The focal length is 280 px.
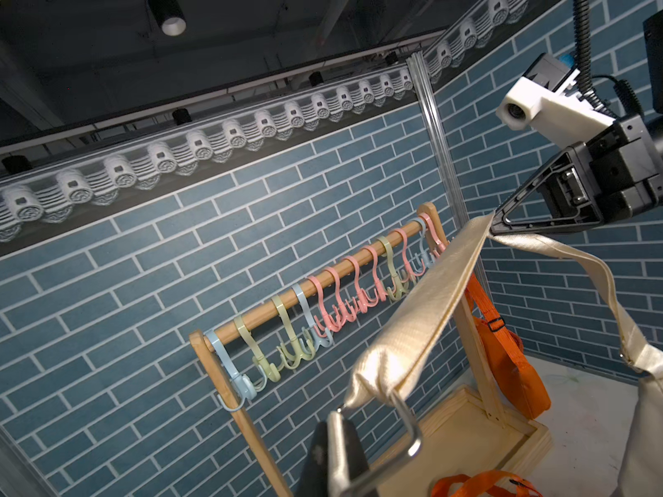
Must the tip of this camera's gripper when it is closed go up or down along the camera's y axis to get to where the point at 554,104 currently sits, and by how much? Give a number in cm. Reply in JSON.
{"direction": "up", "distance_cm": 16.7}

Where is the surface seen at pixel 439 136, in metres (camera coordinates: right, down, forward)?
(0.344, -0.331, 0.904)

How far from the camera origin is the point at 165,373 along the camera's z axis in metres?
0.58

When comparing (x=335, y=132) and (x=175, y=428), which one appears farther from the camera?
(x=335, y=132)

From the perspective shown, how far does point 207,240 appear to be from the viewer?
628 mm

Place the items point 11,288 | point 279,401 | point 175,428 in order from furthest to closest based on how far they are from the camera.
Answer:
point 279,401 > point 175,428 > point 11,288

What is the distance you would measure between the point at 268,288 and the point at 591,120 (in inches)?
24.19

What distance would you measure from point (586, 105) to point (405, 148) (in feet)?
2.21

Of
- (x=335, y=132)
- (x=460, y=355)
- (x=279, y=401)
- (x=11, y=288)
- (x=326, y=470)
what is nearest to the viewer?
(x=326, y=470)

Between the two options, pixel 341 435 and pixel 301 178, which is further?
pixel 301 178

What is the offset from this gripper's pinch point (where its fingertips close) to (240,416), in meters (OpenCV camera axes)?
(-0.156, 0.210, 0.368)

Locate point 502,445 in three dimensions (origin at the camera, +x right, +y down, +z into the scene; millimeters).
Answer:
(415, 450, 647)

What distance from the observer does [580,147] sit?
0.23m

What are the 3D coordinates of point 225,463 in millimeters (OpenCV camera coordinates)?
(-250, 473, 630)

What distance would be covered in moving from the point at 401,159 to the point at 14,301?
924mm

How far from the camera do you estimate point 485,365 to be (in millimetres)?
673

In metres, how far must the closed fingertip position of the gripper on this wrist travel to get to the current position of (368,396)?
0.02

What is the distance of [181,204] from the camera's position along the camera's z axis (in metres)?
0.61

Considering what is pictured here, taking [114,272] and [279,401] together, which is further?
[279,401]

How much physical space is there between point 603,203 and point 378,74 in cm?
75.9

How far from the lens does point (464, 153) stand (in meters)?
0.87

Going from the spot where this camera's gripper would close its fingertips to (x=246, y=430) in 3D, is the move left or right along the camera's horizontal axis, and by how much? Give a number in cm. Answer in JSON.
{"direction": "left", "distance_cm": 14.7}

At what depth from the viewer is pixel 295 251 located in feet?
2.35

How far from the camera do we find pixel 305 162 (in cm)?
73.2

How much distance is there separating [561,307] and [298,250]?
783 mm

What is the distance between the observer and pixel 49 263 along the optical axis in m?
0.51

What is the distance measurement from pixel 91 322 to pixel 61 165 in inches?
10.79
